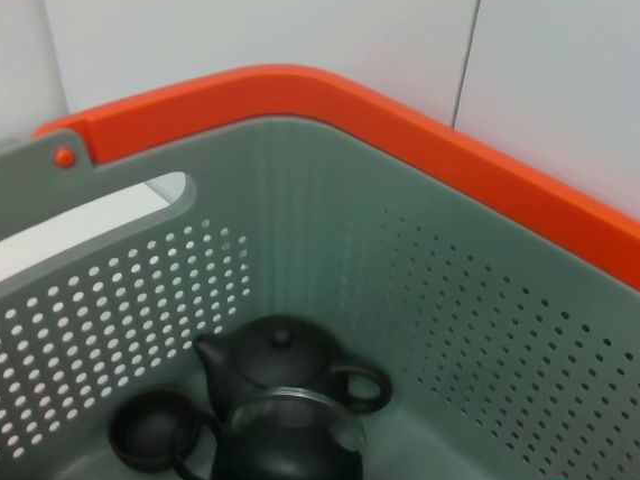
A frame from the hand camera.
How broad is the small black teacup located at (155,428)? I need it in inches. A rough figure will do.
2 in

Can you estimate how far the small black teacup located at (155,428) is from the black teapot located at (288,363)? I need it in inches. A rough figure will do.
3 in

